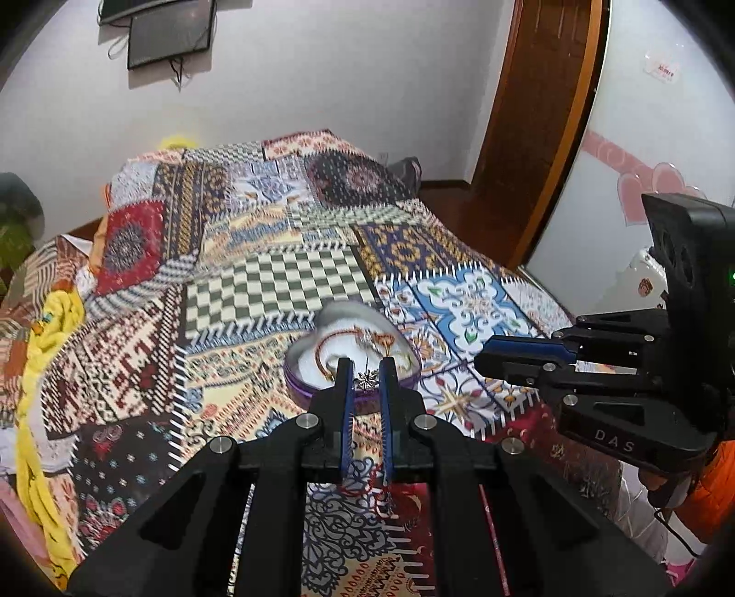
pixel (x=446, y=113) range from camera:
1.62 m
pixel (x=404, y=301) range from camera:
0.31 m
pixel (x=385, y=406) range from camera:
0.09 m
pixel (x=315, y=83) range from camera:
1.13 m
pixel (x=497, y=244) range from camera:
1.66 m
